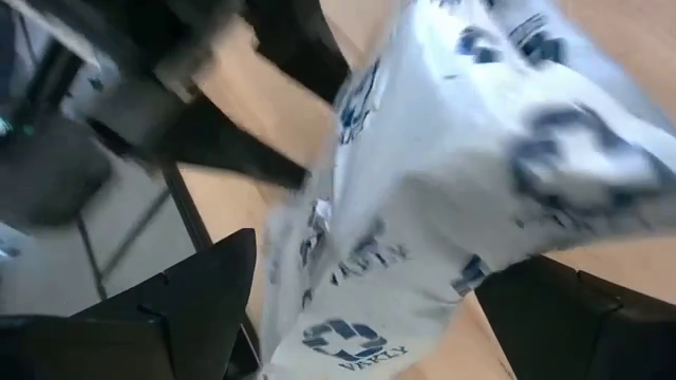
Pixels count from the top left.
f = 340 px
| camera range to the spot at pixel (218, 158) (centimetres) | 12.2 |
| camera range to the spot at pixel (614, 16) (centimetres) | 15.3 |
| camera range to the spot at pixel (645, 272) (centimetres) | 13.8 |
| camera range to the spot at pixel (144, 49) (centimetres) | 10.9 |
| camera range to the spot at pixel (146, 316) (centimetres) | 5.6 |
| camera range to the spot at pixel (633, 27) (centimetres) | 14.9 |
